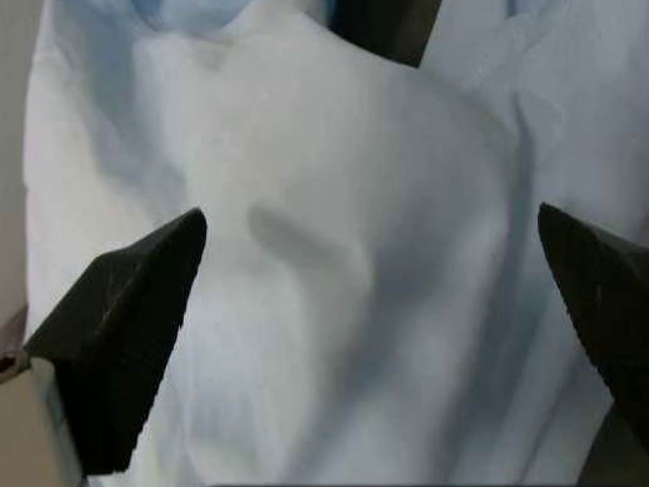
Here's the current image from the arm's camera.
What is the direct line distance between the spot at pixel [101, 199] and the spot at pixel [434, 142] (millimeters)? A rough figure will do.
The distance from the spot at pixel [101, 199] to the spot at pixel [434, 142] is 153 millimeters.
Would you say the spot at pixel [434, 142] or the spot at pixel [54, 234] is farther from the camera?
For the spot at pixel [434, 142] versus the spot at pixel [54, 234], the deeper object is the spot at pixel [54, 234].
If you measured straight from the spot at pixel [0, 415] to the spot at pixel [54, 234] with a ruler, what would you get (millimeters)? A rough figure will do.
distance from the spot at pixel [0, 415] to the spot at pixel [54, 234] is roughly 171 millimeters
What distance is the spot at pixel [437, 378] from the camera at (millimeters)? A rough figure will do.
From the lens, the spot at pixel [437, 378] is about 127 millimeters away.
